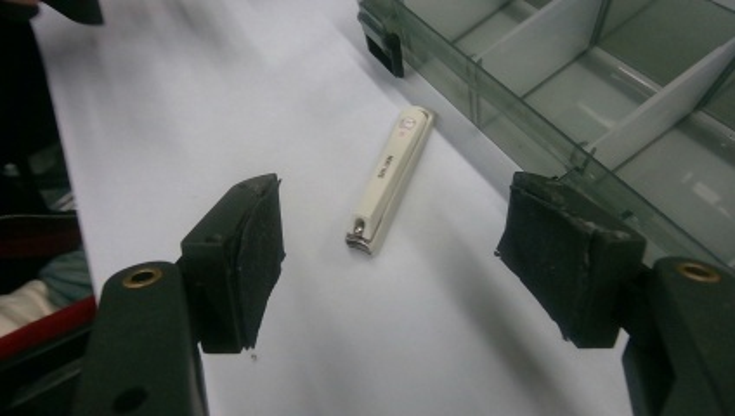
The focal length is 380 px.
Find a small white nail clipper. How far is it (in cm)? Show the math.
Location: (390, 179)
Edge pixels: (374, 171), (406, 185)
Span in pixels = sqrt((406 - 374)^2 + (185 - 171)^2) = 35 px
Physical span: about 1.5 cm
Distance = focal length * physical span / span in pixels = 380 * 1.5 / 35 = 16.3 cm
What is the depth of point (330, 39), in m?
0.214
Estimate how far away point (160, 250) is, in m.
0.189
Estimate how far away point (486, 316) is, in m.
0.134
